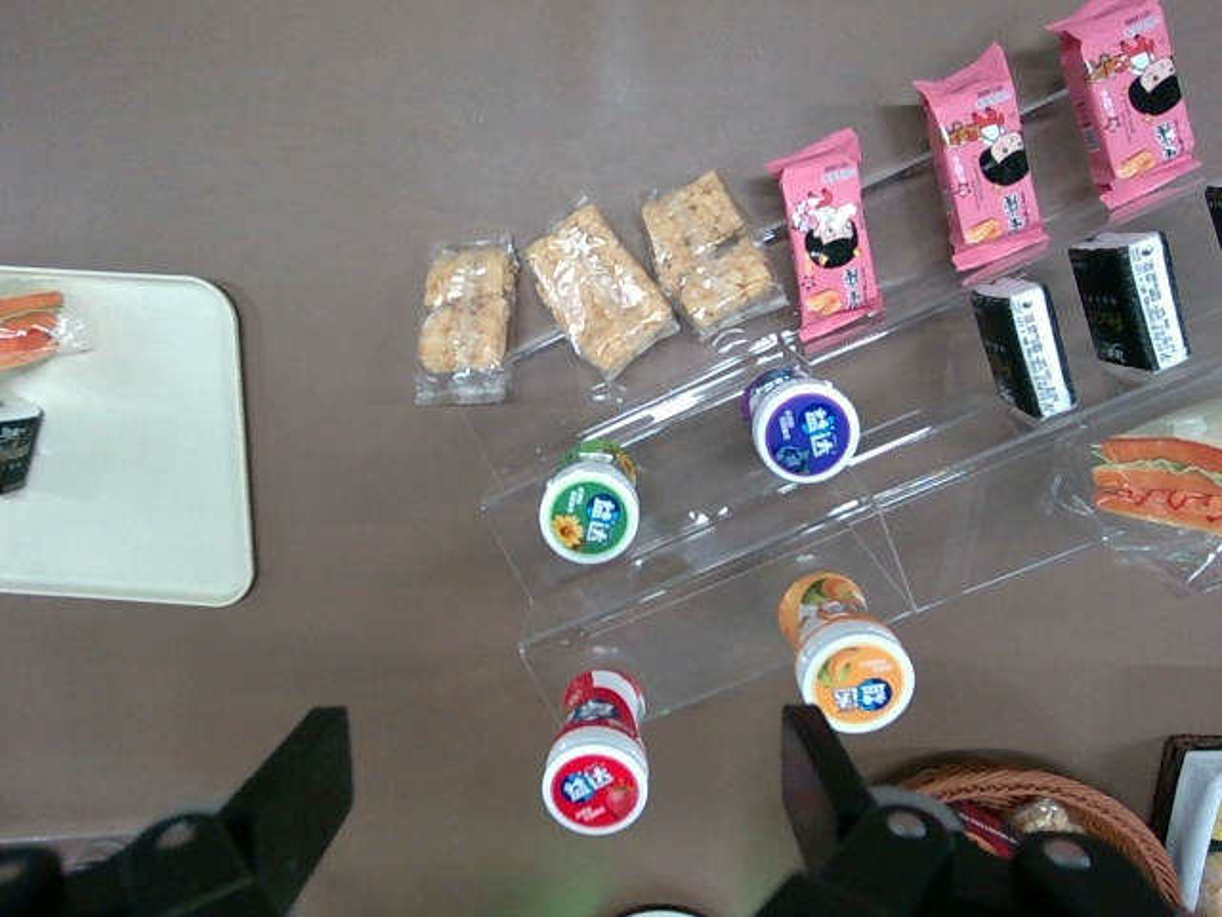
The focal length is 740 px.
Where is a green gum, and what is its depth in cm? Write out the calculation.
Pixel: (589, 507)
Edges: (541, 503), (638, 503)
Apparent span = 638 - 541 = 97 px
Real span: about 5.3 cm
Distance from the camera = focal length * real span / apparent span = 740 * 5.3 / 97 = 40.4 cm
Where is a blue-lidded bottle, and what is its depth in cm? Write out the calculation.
Pixel: (802, 426)
Edges: (751, 430), (858, 430)
Apparent span = 858 - 751 = 107 px
Real span: about 5.6 cm
Distance from the camera = focal length * real span / apparent span = 740 * 5.6 / 107 = 38.7 cm
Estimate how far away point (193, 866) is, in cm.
9.0
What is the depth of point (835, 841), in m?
0.104
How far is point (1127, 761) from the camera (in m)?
0.620
